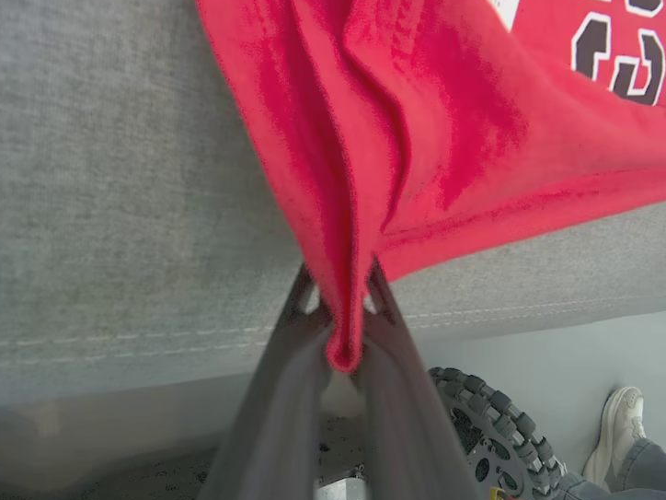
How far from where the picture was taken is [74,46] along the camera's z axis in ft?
0.267

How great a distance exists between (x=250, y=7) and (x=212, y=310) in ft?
0.239

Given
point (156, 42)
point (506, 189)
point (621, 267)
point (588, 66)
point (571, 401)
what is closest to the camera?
point (156, 42)

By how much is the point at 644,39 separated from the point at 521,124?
13.7cm

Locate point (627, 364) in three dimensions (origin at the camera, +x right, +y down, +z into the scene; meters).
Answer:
(0.701, 0.270, 1.056)

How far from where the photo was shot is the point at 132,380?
111 mm

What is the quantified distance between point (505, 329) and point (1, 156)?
0.204 m

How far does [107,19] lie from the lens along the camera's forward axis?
8.3 centimetres

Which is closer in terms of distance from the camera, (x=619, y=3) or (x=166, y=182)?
(x=166, y=182)

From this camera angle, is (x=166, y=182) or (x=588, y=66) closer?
(x=166, y=182)

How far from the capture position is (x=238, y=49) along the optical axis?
9.1cm

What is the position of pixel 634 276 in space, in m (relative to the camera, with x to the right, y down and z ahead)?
(0.188, 0.016, 0.275)

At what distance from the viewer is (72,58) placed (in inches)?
3.23

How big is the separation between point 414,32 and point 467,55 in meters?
0.015

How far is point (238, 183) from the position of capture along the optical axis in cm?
10.9

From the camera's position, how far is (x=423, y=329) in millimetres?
174

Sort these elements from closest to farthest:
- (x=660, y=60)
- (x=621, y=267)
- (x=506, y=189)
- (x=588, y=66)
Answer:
(x=506, y=189)
(x=588, y=66)
(x=660, y=60)
(x=621, y=267)

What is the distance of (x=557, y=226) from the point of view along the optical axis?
7.30 inches

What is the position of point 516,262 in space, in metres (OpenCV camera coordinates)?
(0.080, 0.005, 0.193)

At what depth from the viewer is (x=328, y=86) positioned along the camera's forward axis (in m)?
0.095

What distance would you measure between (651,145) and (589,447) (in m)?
0.996

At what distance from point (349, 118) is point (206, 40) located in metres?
0.036

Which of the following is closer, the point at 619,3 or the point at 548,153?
the point at 548,153
